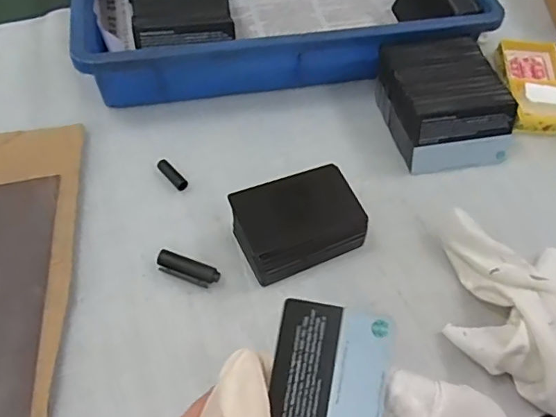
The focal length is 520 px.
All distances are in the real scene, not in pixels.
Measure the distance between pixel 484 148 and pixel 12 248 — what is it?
379 mm

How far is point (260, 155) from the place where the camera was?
0.440 m

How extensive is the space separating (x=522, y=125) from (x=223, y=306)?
1.001ft

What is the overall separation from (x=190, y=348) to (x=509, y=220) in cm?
27.2

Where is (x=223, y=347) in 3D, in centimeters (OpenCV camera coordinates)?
(-3.6, 9.2, 34.4)

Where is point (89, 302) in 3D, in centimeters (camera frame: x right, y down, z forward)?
(-12.8, 6.4, 35.1)

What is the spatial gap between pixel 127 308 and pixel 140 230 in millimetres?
62

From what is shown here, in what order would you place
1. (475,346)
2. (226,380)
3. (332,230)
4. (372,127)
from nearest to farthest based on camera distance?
(226,380)
(475,346)
(332,230)
(372,127)

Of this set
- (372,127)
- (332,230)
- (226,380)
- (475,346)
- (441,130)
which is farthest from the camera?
(372,127)

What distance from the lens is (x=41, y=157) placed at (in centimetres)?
41.3

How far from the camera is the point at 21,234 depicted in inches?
14.75

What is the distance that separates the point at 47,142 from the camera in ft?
1.384

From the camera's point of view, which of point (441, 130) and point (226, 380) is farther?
point (441, 130)

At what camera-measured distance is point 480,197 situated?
0.433 metres

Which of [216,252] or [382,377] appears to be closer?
[382,377]

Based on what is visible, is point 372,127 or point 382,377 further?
point 372,127

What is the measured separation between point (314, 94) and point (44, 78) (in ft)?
0.800

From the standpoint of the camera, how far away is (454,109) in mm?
416

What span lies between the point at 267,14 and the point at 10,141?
0.920 feet

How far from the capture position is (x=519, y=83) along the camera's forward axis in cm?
47.5

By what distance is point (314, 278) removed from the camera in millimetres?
369

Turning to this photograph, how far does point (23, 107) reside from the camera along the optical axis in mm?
451

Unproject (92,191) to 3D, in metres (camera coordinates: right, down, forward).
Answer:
(-0.143, -0.013, 0.400)
